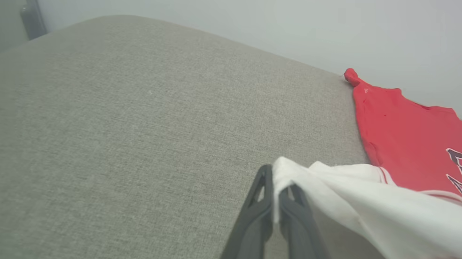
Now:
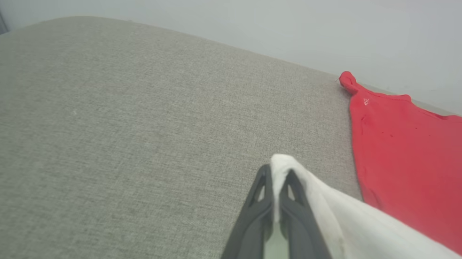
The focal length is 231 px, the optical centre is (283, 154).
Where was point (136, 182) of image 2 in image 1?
[205, 143]
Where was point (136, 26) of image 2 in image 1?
[175, 27]
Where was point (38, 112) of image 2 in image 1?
[123, 91]
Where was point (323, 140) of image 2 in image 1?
[335, 124]
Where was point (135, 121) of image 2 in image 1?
[196, 101]
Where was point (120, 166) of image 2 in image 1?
[192, 132]
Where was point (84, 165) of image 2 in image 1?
[167, 129]
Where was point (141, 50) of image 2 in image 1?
[186, 47]
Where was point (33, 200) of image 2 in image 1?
[136, 149]
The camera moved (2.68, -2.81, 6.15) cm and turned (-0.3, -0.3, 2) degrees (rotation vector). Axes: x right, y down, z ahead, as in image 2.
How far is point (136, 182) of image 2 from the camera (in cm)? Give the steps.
Same point in image 1: (205, 143)
Lens distortion: small
Corrected for the turn = (205, 143) rotated by (0.3, 0.3, -2) degrees = (206, 145)
Disparity in x = 206 - 136 = 70 px
Pixels from centre = 206 - 283 = -77 px
Depth = (focal length × move right - pixels from centre × move ahead) / disparity = (231 × 2.68 - (-77) × 6.15) / 70 = (619.08 - (-473.55)) / 70 = 1092.63 / 70 = 15.6 cm
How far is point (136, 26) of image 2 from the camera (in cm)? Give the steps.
Same point in image 1: (175, 27)
Lens distortion: too large to triangulate
Depth ≈ 33.9 cm
